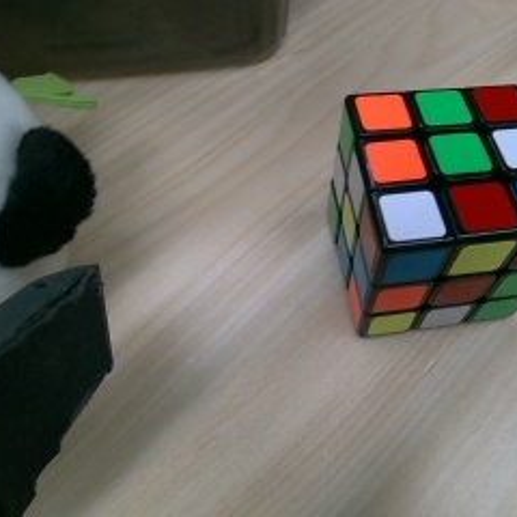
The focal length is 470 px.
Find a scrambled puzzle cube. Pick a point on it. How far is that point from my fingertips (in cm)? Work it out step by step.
Where the fingertips would meet: pixel (332, 289), depth: about 11.4 cm
Scrambled puzzle cube: pixel (459, 218), depth: about 11.8 cm
Forward = object depth - fingertip depth = 11.8 - 11.4 = 0.4 cm
Right of the fingertips: about 3.3 cm
Down from the fingertips: about -1.8 cm
Total distance = sqrt(forward^2 + right^2 + down^2) = sqrt(0.4^2 + 3.3^2 + (-1.8)^2) = 3.8 cm
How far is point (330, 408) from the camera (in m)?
0.150
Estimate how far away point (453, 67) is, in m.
0.238
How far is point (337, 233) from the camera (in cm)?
17.2
